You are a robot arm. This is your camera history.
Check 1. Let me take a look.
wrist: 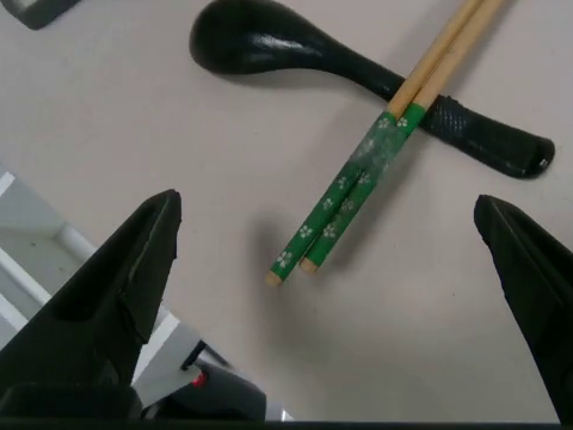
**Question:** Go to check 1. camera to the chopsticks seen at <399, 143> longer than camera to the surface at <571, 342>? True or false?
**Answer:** true

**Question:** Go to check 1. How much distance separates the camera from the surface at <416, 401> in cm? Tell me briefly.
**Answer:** It's 16.8 cm away.

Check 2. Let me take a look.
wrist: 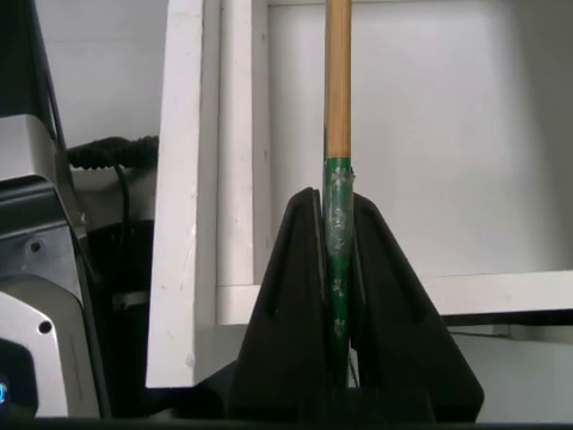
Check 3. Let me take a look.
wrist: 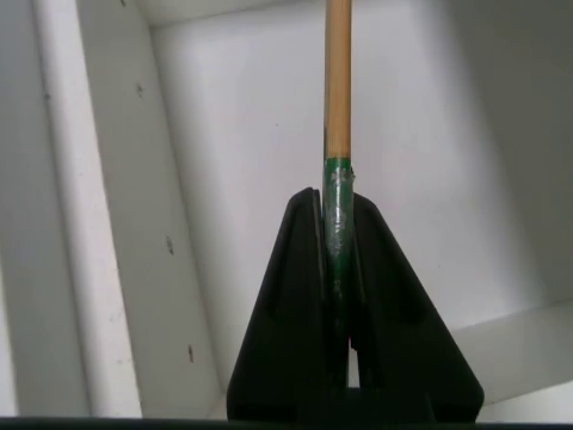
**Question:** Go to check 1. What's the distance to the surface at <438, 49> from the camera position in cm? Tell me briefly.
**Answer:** It's about 18.3 cm away.

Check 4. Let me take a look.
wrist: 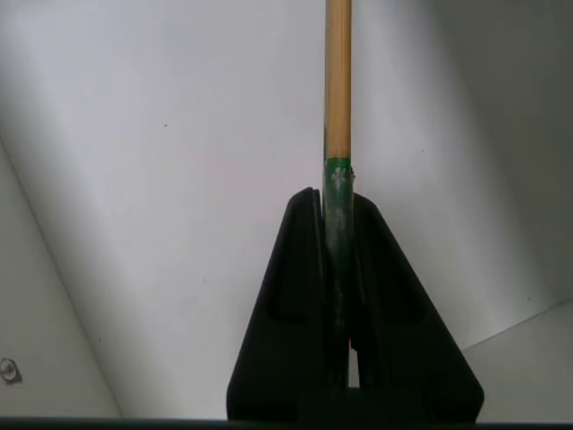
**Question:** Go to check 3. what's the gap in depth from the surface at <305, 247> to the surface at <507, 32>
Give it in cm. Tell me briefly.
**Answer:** Depth difference is 22.3 cm.

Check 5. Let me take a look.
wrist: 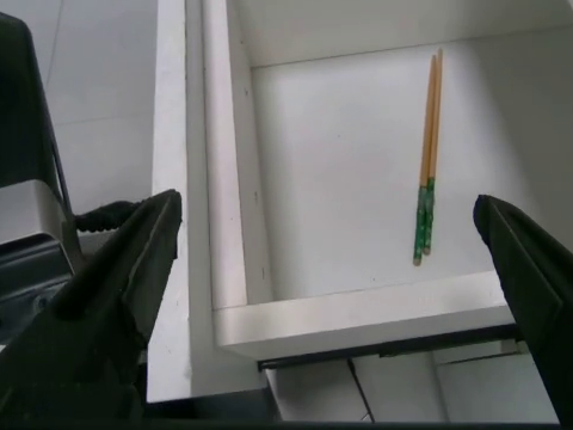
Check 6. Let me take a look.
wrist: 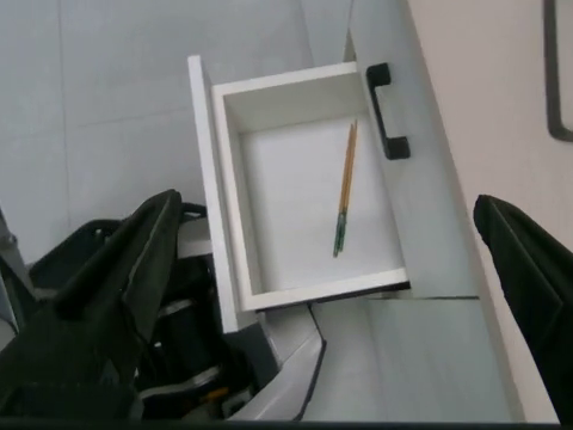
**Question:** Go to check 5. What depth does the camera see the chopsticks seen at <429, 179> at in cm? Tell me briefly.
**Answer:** Around 36.7 cm.

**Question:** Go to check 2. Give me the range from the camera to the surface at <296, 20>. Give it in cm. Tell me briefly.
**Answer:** That's 38.6 cm.

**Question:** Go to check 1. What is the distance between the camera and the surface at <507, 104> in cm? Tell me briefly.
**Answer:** Depth: 19.6 cm.

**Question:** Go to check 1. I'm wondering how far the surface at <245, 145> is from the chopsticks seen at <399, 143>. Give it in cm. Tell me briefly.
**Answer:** Around 7.9 cm, point to point.

